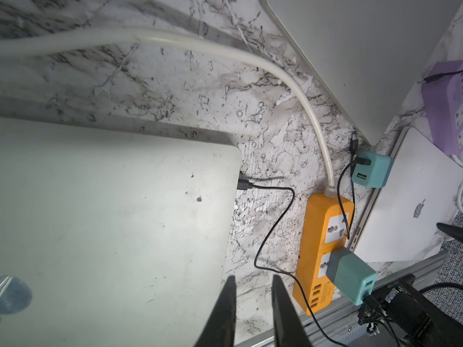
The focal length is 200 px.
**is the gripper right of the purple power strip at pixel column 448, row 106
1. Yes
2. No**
2

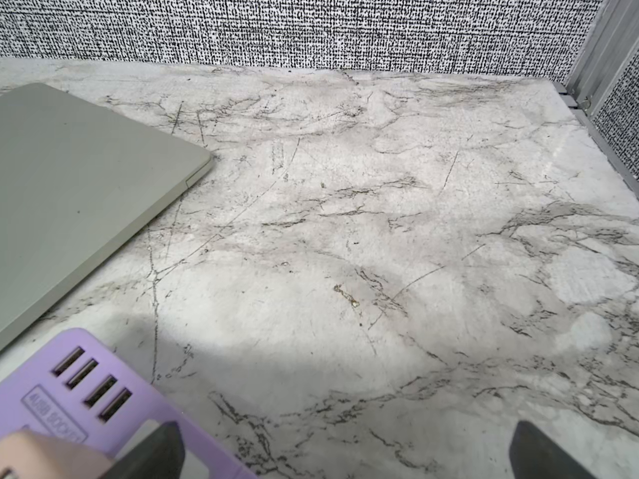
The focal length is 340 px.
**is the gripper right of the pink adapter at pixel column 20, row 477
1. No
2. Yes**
2

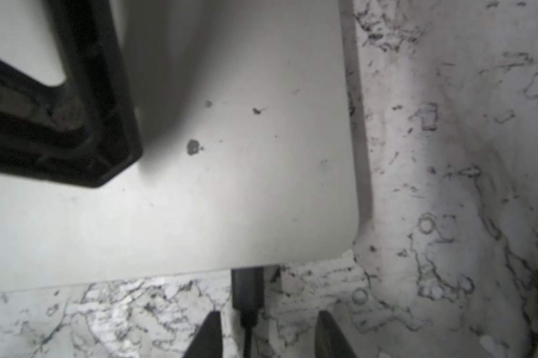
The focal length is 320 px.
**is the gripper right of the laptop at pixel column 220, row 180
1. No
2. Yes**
2

